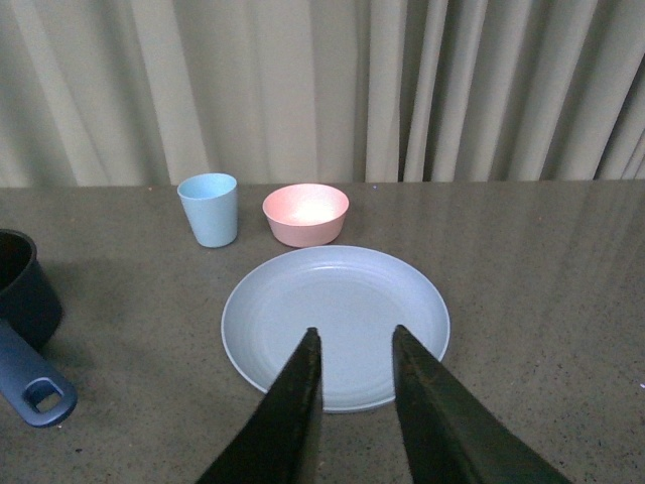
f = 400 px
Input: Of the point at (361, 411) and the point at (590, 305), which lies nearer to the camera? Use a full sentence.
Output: Comparing the point at (361, 411) and the point at (590, 305), the smaller distance from the camera belongs to the point at (361, 411).
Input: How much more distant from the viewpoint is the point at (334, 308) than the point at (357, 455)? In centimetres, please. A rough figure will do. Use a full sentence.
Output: The range offset of the point at (334, 308) beyond the point at (357, 455) is 13 centimeters.
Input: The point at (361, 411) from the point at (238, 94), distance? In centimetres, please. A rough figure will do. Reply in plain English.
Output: Straight-line distance, the point at (361, 411) to the point at (238, 94): 54 centimeters.
